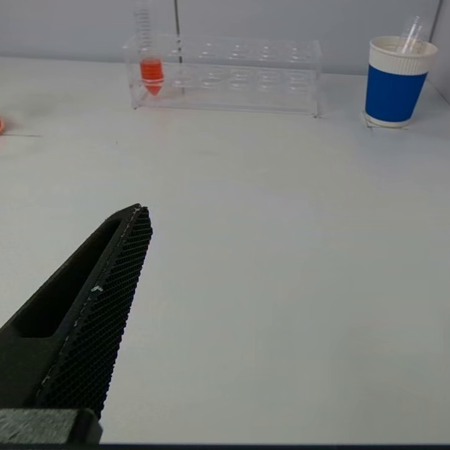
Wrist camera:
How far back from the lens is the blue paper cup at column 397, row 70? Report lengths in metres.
It's roughly 0.454 m from the lens.

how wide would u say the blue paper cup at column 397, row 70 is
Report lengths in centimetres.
It's about 6.3 cm across.

